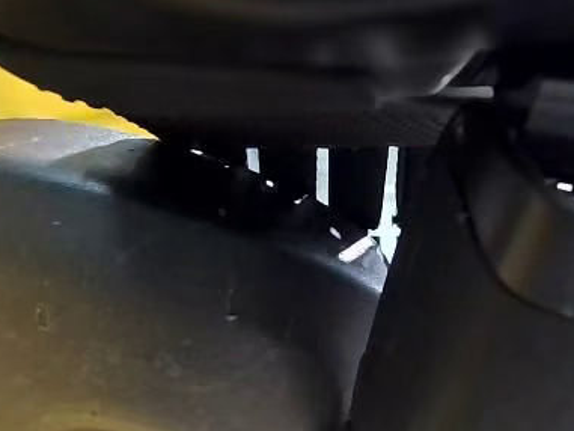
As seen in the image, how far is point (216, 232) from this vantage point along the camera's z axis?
10.3cm

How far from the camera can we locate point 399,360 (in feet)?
0.28

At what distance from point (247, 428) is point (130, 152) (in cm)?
8.3

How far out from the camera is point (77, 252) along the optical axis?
10.7 centimetres

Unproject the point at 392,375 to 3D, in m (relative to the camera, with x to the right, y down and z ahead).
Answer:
(0.021, 0.032, 0.087)

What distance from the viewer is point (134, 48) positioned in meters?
0.07

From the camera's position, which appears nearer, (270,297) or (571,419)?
(571,419)

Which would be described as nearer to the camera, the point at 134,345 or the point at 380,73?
the point at 380,73

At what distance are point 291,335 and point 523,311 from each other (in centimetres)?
5.7

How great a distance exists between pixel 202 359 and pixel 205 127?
5.5 cm

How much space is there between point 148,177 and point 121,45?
4.9 centimetres

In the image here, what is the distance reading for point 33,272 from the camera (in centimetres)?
11.3

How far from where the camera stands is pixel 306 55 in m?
0.06

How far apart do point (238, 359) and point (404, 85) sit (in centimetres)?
8.0

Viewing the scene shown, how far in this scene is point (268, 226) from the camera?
108mm

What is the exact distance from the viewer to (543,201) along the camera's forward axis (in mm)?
60

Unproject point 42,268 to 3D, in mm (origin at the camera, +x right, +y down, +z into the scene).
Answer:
(-56, 13, 111)

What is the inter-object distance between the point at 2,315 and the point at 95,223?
4.2 cm

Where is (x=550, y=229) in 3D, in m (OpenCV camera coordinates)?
(0.036, 0.002, 0.061)

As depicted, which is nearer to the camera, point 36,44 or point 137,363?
point 36,44

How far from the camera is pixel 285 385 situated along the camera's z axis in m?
0.12
